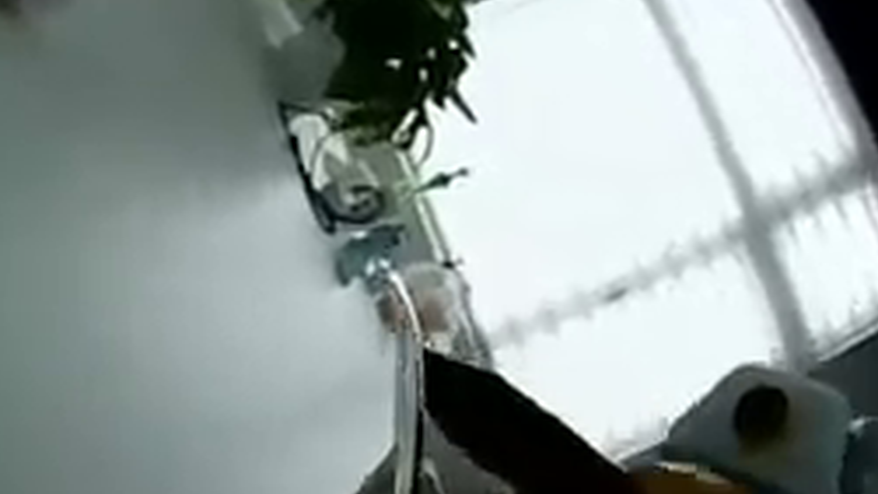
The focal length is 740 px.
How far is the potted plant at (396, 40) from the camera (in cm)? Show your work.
Real span ~ 27.6 cm
Edges: (306, 36), (470, 44)
Apparent span = sqrt((470 - 306)**2 + (44 - 36)**2) = 164 px
Depth = focal length * real span / apparent span = 740 * 27.6 / 164 = 124.5 cm
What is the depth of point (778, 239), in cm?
247.0
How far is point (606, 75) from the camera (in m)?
2.615
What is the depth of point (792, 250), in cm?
246.0
